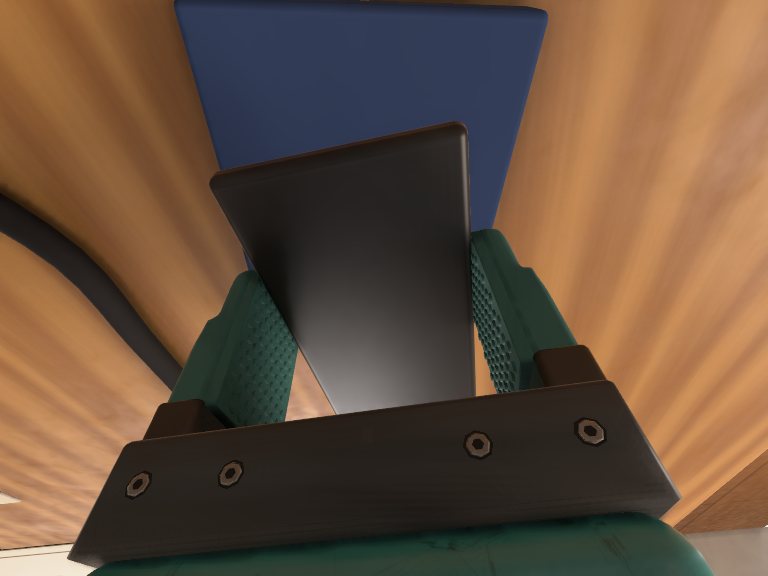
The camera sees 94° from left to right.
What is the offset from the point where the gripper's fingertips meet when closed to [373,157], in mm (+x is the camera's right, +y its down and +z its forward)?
(1, -34, -41)

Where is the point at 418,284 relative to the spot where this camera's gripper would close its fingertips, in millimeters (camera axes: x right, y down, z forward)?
(15, -2, -11)

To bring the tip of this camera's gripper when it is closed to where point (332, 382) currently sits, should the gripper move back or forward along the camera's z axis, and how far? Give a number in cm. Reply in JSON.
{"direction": "forward", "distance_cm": 2.4}

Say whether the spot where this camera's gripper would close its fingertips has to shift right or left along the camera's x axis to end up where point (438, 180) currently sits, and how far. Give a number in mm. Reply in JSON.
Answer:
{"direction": "right", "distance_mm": 18}

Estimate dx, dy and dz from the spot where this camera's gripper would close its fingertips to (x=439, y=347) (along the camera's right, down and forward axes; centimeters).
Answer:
(2.6, 2.3, 1.1)

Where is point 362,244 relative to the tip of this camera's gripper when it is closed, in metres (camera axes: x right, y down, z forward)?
(-0.003, -0.014, -0.023)

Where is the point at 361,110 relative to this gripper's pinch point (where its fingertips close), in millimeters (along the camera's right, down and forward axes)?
(-6, -72, 11)

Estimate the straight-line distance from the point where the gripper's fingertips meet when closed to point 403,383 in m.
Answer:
0.05

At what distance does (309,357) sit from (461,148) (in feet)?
0.32

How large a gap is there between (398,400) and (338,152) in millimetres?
118

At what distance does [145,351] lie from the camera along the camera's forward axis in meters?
0.25

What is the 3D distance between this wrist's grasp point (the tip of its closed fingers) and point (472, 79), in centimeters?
8.9

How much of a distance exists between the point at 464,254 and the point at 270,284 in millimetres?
64

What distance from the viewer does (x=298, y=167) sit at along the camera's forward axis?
9.2 centimetres

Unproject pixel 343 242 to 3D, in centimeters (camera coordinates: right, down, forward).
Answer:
(-1.2, -1.4, 10.7)

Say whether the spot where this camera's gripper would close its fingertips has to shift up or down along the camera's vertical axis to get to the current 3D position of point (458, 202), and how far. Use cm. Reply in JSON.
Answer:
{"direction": "up", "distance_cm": 2.5}

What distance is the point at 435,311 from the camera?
0.423 feet

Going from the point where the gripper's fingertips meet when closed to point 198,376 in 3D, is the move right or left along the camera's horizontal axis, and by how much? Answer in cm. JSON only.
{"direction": "left", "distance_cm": 4.3}

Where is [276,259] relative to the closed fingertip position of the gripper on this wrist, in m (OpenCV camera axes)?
(-0.030, -0.010, -0.021)

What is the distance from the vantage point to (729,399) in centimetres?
34.5
